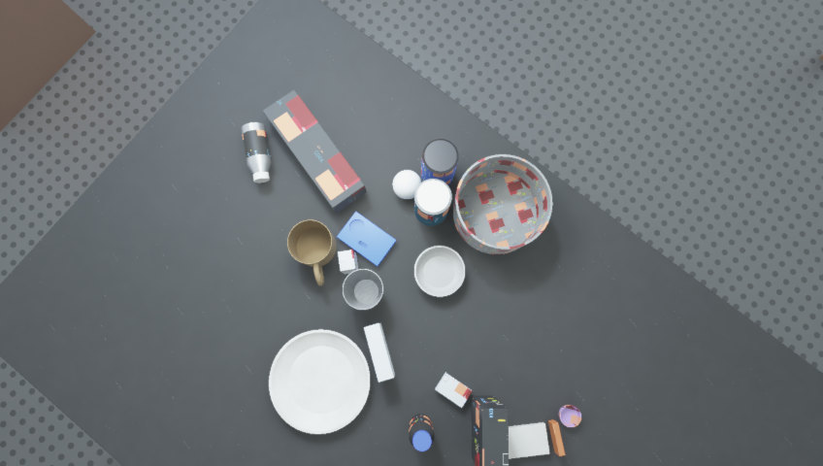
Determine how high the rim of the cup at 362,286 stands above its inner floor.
7.7 centimeters

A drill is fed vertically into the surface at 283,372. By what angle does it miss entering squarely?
36 degrees

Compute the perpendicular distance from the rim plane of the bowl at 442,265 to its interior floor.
2.3 centimeters

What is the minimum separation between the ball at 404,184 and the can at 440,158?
0.6 centimeters

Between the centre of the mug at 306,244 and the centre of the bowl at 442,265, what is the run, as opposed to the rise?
24.6 centimeters

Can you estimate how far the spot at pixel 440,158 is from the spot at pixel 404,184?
9.8 centimeters

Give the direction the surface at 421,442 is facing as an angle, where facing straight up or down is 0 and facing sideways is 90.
0 degrees

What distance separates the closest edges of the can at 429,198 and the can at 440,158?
0.9 centimeters

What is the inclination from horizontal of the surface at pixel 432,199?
0 degrees

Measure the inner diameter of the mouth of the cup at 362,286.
7.1 centimeters

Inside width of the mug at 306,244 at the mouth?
8.0 centimeters

